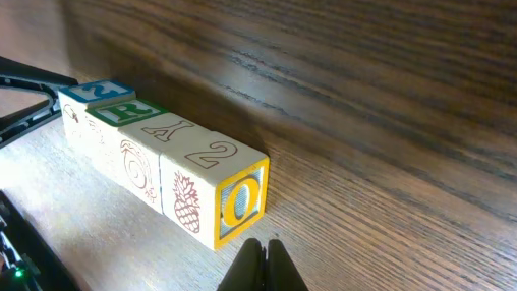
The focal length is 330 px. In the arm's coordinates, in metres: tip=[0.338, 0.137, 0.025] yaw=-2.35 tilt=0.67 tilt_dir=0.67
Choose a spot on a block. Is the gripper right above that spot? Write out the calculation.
Block: pixel (214, 169)
Going straight down, the gripper lands at: (321, 203)
Offset right in the picture ≈ -0.032 m
Offset up in the picture ≈ 0.012 m
Picture right, in the arm's axes = (cos(yaw), sin(yaw)) = (cos(-2.35), sin(-2.35)) = (-0.703, -0.711)
Picture up, in the arm's axes = (-sin(yaw), cos(yaw)) = (0.711, -0.703)
Move = offset right * picture right + offset up * picture up = -0.032 * (-0.703, -0.711) + 0.012 * (0.711, -0.703) = (0.031, 0.014) m
Goal = tip + move = (0.338, 0.137) + (0.031, 0.014) = (0.369, 0.151) m
Length of the move = sqrt(0.031^2 + 0.014^2) = 0.034 m
Lined up (within 0.02 m)? 0.034 >= 0.02, so no
